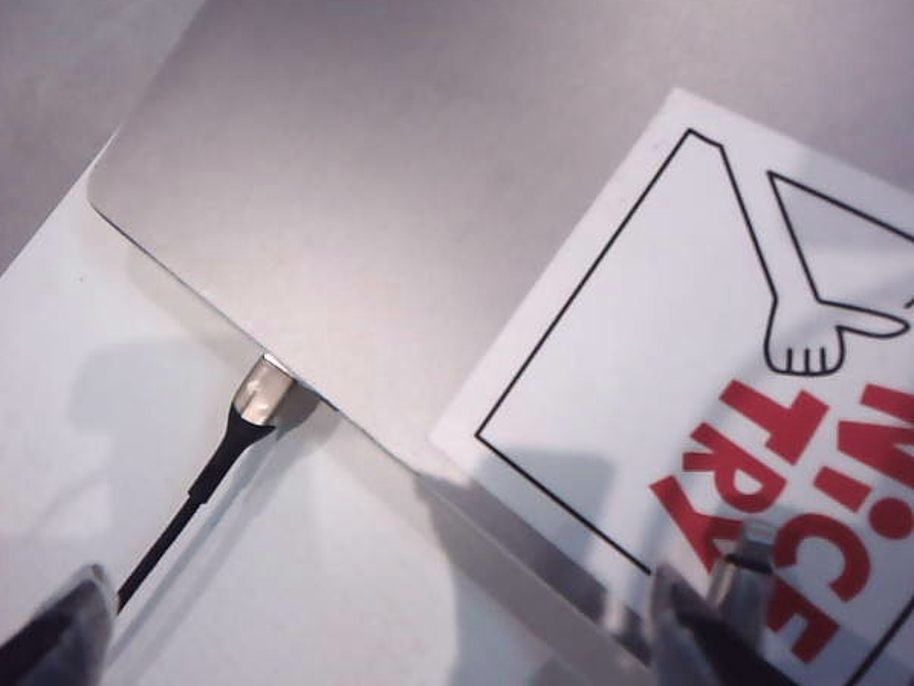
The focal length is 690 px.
**which direction should the robot hand go, and how much, to face the sticker at pixel column 670, row 381 straight on**
Right by 0.054 metres / up by 0.004 metres.

